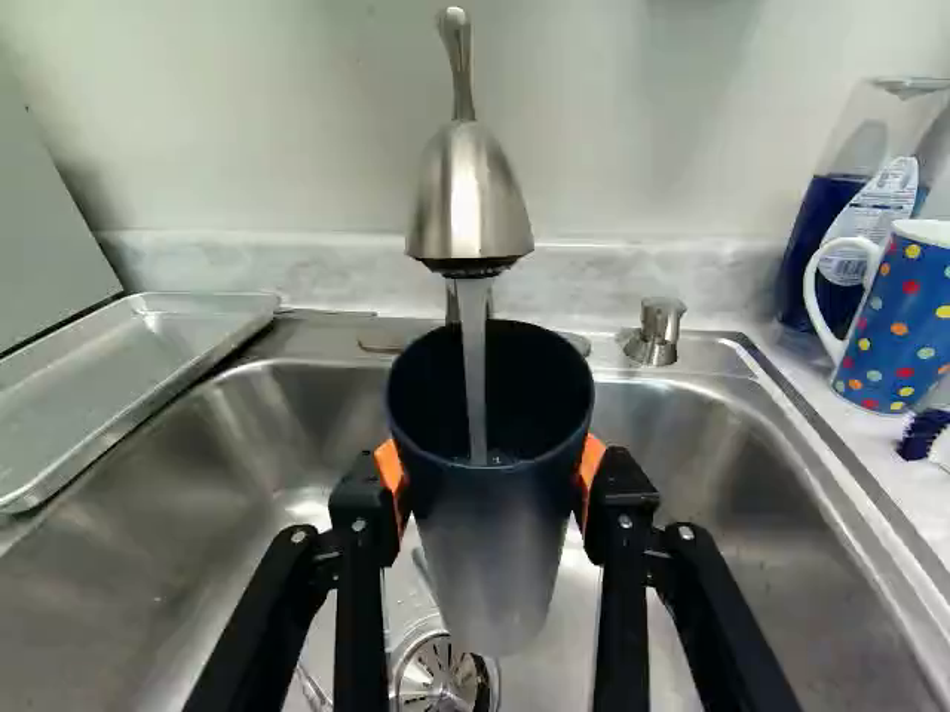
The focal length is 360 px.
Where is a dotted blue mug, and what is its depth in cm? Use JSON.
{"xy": [894, 318], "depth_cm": 26.3}
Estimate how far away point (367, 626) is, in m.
0.092
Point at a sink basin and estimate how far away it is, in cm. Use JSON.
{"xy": [713, 475], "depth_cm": 33.8}
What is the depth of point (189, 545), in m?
0.337
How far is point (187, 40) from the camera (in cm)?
35.8
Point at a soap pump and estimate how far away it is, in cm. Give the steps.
Pixel: (653, 331)
Endpoints: (648, 365), (660, 297)
Size in pixels = √((660 − 648)² + (365 − 297)²) = 69 px
Real size ≈ 6.9 cm
Depth = focal length × real size / size in pixels = 360 × 6.9 / 69 = 36.0 cm
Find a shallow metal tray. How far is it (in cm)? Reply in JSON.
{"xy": [135, 373], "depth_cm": 38.3}
